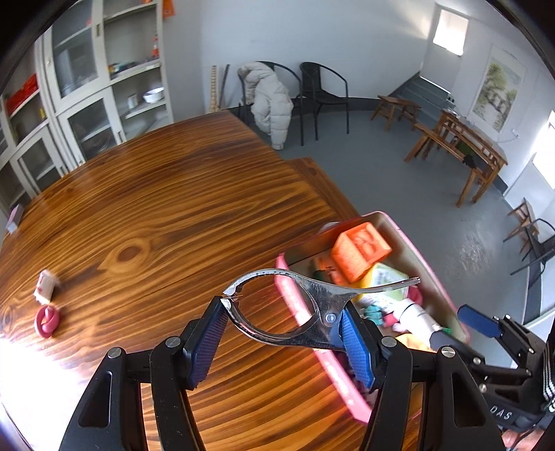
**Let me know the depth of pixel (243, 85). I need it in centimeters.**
131.1

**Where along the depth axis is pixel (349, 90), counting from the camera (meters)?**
2.226

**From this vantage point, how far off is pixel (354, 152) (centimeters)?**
187.4

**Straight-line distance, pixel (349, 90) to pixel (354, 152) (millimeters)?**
1226

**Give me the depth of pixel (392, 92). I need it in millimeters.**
2599

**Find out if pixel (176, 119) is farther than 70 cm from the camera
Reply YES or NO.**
YES

